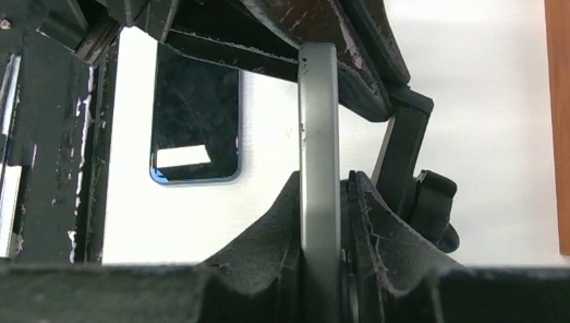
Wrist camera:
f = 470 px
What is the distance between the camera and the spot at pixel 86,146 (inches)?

Roughly 15.7 in from the viewpoint.

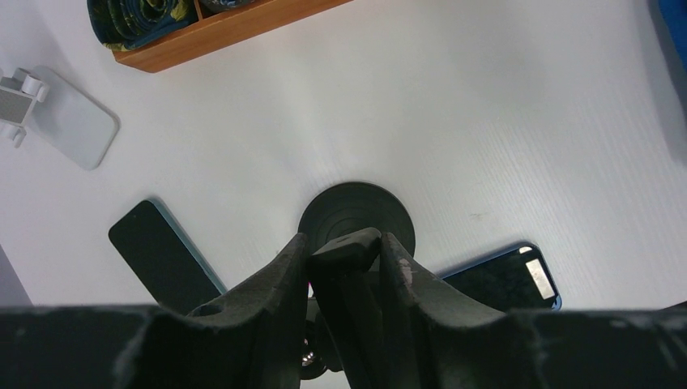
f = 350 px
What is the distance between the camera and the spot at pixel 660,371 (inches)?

Roughly 1.2 in from the viewpoint.

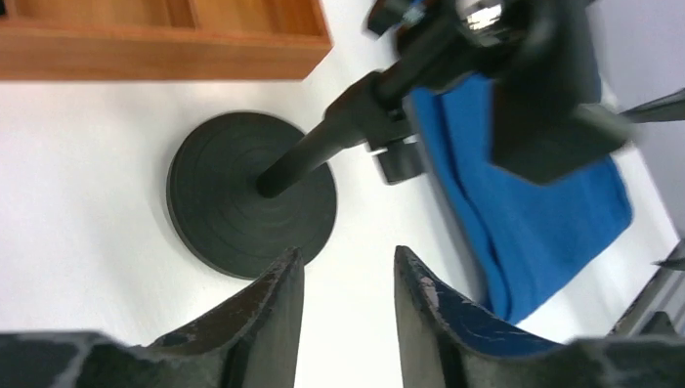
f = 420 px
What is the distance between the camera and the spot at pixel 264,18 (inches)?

Roughly 12.7 in from the viewpoint.

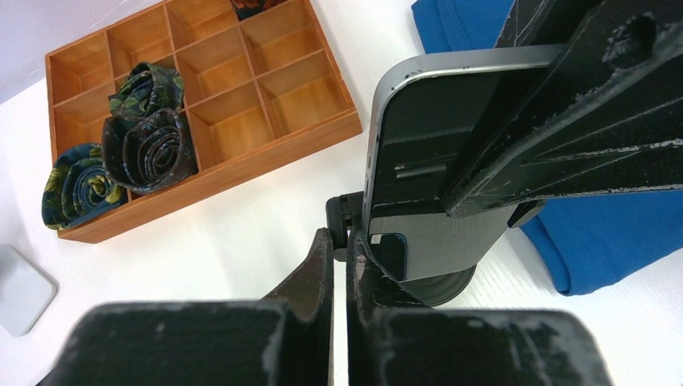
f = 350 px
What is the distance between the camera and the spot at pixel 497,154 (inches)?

Roughly 4.0 in from the viewpoint.

